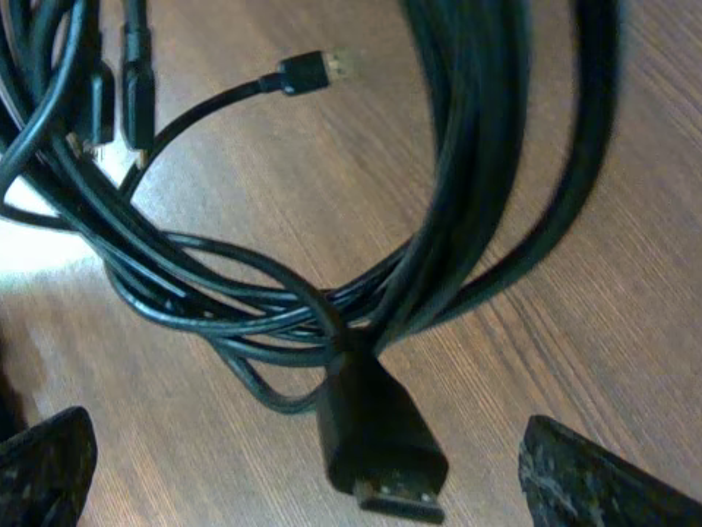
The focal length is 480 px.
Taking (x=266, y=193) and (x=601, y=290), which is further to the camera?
(x=266, y=193)

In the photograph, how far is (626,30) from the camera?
1.040 ft

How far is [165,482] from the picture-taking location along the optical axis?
1.027ft

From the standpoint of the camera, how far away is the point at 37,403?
13.22 inches

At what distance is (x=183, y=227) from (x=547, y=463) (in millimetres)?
305

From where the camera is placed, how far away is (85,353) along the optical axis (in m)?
0.336

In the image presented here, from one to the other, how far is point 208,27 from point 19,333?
0.924 ft

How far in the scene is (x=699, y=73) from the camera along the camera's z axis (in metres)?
0.307

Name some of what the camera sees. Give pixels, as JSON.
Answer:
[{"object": "small USB plug", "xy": [313, 68]}, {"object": "large black plug", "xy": [382, 445]}]

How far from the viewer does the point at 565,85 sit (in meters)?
0.317

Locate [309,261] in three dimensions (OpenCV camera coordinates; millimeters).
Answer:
(-29, -2, 322)

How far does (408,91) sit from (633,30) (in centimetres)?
14.5

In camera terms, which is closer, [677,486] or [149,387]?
[677,486]

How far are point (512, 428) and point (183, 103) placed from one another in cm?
32.2

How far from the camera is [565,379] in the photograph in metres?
0.289

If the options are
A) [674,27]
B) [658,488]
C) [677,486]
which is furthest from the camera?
[674,27]

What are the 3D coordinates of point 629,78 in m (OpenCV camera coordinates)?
(0.175, -0.117, 0.312)

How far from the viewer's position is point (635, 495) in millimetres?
67
